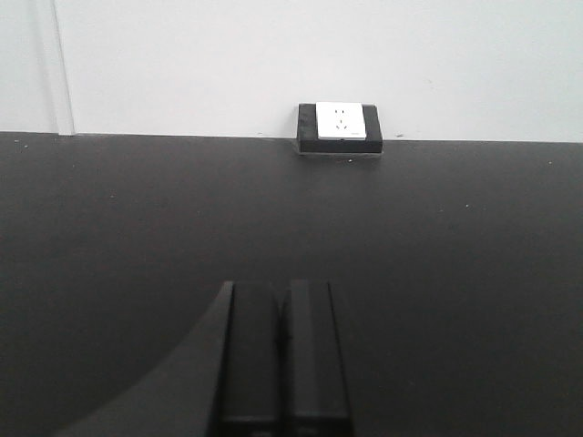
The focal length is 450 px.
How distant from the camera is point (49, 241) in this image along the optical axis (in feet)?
1.608

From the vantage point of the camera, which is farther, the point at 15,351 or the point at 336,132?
the point at 336,132

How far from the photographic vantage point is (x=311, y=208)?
1.919 feet

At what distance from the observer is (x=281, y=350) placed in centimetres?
9.2

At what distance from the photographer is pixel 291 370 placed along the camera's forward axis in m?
0.085

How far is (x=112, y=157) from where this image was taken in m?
0.737

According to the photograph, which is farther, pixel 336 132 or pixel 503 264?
pixel 336 132

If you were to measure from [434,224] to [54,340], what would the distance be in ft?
1.386

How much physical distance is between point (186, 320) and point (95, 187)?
32.7 cm

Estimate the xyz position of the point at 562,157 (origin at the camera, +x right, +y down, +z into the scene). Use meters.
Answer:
(0.494, -0.071, 0.795)

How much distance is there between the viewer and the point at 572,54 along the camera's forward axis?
2.684 feet

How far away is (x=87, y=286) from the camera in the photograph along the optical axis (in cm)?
41.8

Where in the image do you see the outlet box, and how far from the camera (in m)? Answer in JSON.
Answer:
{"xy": [339, 127], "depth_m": 0.796}

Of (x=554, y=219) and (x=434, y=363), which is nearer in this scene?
(x=434, y=363)

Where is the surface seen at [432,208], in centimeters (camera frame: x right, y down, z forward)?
(20.0, 1.4, 59.5)

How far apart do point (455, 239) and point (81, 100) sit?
0.691 metres

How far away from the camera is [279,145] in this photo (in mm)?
826

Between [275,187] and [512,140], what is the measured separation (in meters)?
0.526
